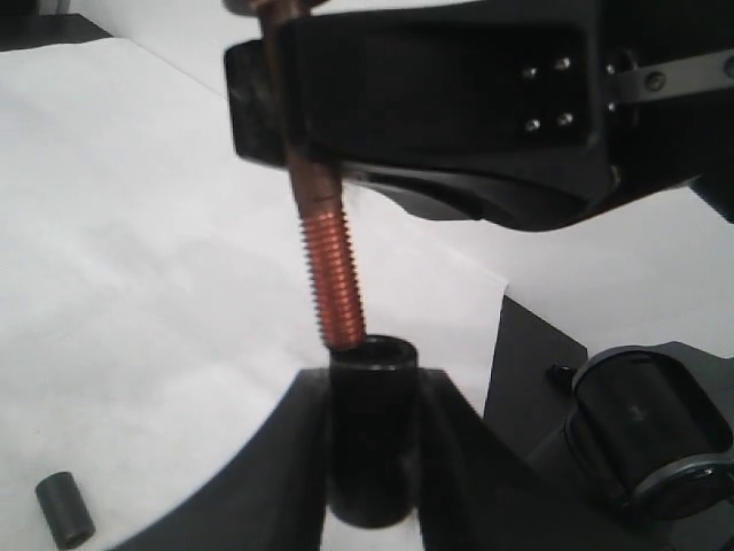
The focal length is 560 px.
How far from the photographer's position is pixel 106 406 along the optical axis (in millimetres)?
355

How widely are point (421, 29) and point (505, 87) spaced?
0.86 inches

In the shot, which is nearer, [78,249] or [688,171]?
[688,171]

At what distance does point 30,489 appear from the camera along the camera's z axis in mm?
300

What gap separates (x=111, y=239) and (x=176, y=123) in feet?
0.815

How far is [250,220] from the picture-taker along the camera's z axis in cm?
58.7

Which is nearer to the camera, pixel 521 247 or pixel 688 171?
pixel 688 171

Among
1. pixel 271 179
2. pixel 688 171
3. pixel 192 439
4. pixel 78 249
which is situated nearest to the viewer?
pixel 688 171

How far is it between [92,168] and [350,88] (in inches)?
19.76

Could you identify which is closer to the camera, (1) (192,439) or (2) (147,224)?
(1) (192,439)

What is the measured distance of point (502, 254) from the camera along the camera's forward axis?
2.271 ft

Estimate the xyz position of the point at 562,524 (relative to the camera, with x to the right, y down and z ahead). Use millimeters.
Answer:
(23, 31, 65)

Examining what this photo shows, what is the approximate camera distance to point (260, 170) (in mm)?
681

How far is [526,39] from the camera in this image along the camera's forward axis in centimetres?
11.8

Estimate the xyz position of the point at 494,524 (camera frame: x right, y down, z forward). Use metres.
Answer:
(0.016, 0.031, 0.065)

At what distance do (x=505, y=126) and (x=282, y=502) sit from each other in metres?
0.085

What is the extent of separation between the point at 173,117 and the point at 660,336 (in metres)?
0.633

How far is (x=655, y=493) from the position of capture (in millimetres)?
319

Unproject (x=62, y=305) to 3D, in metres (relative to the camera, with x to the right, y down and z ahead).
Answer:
(-0.209, 0.035, 0.399)

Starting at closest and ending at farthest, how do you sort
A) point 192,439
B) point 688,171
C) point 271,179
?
point 688,171, point 192,439, point 271,179

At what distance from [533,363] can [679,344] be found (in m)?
0.234

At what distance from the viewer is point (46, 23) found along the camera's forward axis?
720 mm

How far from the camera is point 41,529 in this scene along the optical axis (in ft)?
0.945
